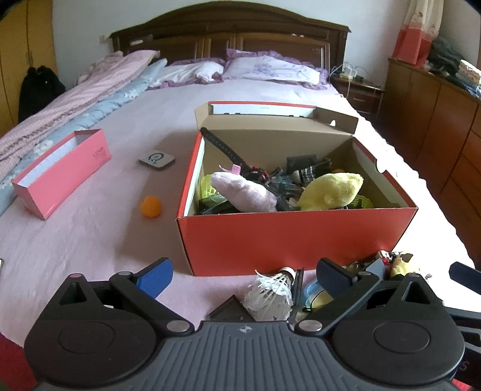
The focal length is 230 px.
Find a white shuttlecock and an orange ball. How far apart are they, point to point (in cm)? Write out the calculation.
White shuttlecock: at (269, 297), depth ≈ 23.9 cm
Orange ball: at (151, 207), depth ≈ 38.4 cm
Difference in the image plane ≈ 22.4 cm
Depth difference = 38.4 - 23.9 = 14.5 cm
Straight-line distance = sqrt(difference in the image plane^2 + depth difference^2) = sqrt(22.4^2 + 14.5^2) = 26.7 cm
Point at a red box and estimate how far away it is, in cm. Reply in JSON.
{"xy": [56, 178], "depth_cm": 39.5}
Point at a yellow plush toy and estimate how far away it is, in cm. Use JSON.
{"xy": [333, 190], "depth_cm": 28.6}
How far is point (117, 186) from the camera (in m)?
0.469
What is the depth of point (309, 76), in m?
1.369
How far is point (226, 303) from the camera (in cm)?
27.4
